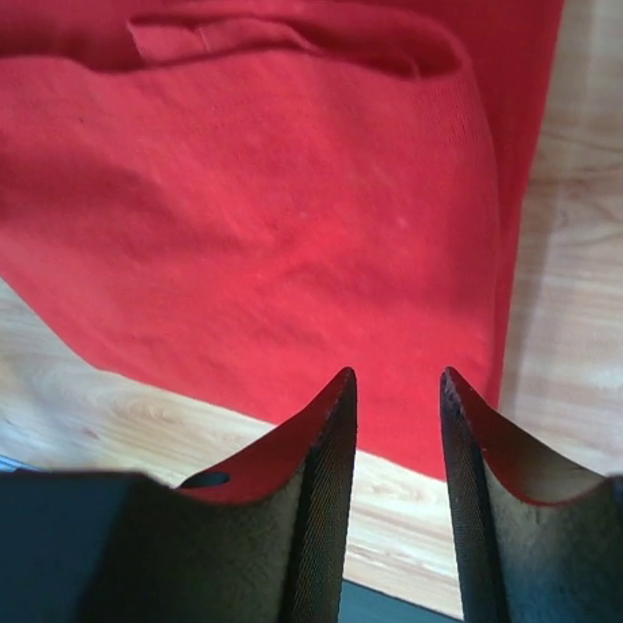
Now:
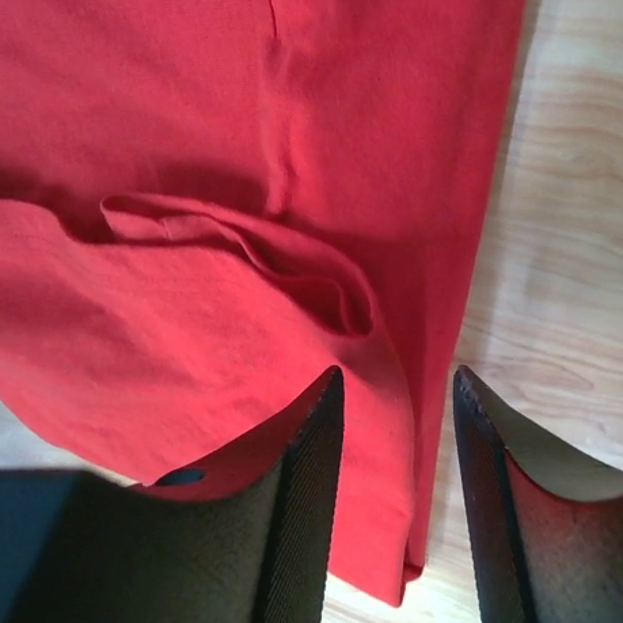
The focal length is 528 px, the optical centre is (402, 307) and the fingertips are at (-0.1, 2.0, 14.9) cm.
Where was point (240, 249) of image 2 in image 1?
[290, 41]
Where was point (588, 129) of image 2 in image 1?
out of view
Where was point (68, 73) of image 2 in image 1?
out of view
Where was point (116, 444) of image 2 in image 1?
[161, 354]
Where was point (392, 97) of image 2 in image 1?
out of view
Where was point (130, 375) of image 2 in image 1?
[173, 248]
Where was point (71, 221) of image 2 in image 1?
[92, 61]
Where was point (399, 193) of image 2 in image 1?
out of view
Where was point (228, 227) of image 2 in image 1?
[274, 22]
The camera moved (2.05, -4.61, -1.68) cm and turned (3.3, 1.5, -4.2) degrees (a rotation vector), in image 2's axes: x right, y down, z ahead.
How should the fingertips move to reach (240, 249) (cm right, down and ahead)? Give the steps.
Match in image 1: (290, 41)
Lens distortion: small
With the camera's turn undone = (290, 41) rotated by (-3.3, -1.5, 4.2) degrees = (297, 69)
Shift in y = 69 - 249 = -180 px
Pixels from centre = 69 - 307 = -238 px
Depth = (focal length * move down - pixels from centre * move ahead) / shift = (528 * (-4.61) - (-238) * (-1.68)) / (-180) = (-2434.08 - 399.84) / (-180) = -2833.92 / (-180) = 15.7 cm
Right of the camera = (x - centre x) * depth / focal length = (240 - 402) * 15.7 / 528 = -4.8 cm
Down from the camera = (y - centre y) * depth / focal length = (249 - 307) * 15.7 / 528 = -1.7 cm
Offset = (right, down, depth) - fingertips = (-4.8, -1.7, 15.7) - (-0.1, 2.0, 14.9) = (-4.7, -3.7, 0.8) cm
Would closing now pinch that exact spot? no
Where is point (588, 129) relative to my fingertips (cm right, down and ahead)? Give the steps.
Match in image 1: out of view, so can't triangulate
Depth by eye ≈ 13.0 cm
Right of the camera = (x - centre x) * depth / focal length = (588 - 402) * 13.0 / 528 = 4.6 cm
Down from the camera = (y - centre y) * depth / focal length = (129 - 307) * 13.0 / 528 = -4.4 cm
Offset = (right, down, depth) - fingertips = (4.6, -4.4, 13.0) - (-0.1, 2.0, 14.9) = (4.7, -6.4, -1.9) cm
Would closing now pinch that exact spot? no
